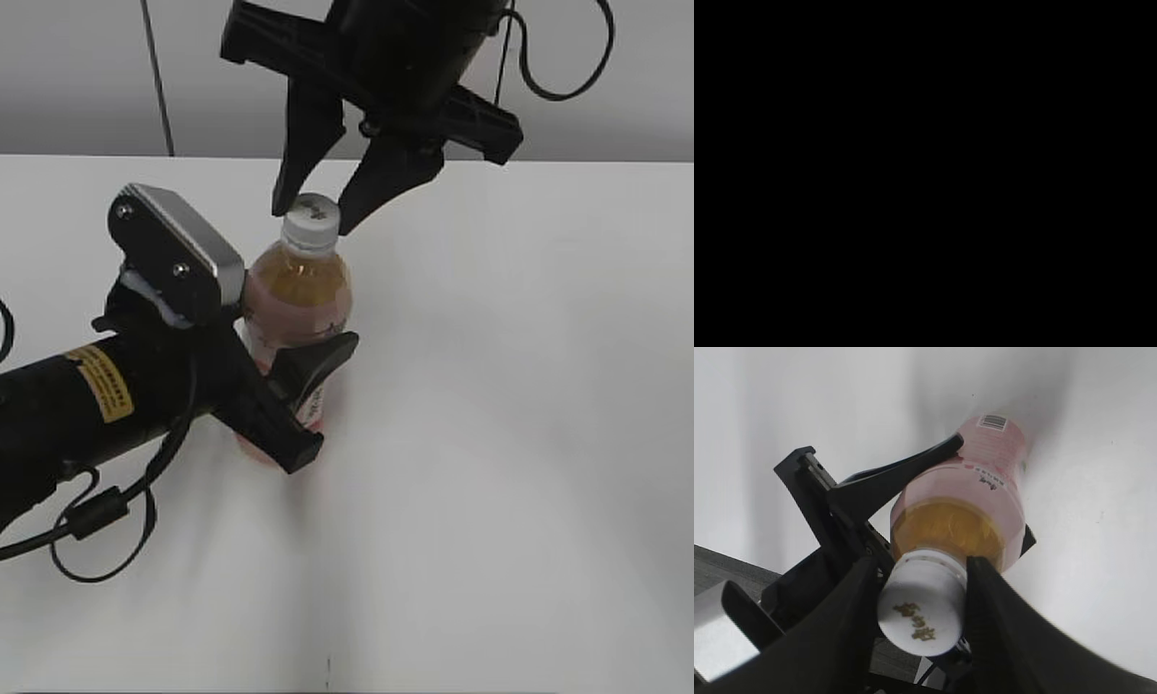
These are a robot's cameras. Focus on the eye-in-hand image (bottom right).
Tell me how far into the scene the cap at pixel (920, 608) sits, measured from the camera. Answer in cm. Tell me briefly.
Roughly 10.9 cm.
